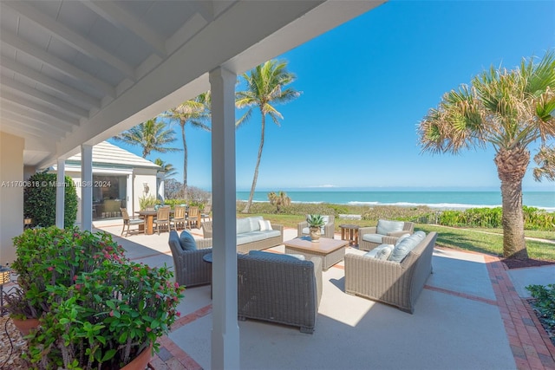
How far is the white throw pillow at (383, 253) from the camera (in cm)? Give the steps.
Endpoints: (388, 244), (380, 259)
Physical size: about 25.8 cm
Size in the image = sqrt((388 - 380)^2 + (259 - 244)^2) = 17 px
Focal length: about 240 px
Distance from the camera = focal length * physical size / size in the image = 240 * 25.8 / 17 = 364.2 cm
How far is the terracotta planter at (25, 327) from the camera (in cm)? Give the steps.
Endpoints: (13, 322), (39, 323)
Physical size: about 22.4 cm
Size in the image = sqrt((39 - 13)^2 + (323 - 322)^2) = 26 px
Distance from the camera = focal length * physical size / size in the image = 240 * 22.4 / 26 = 206.8 cm
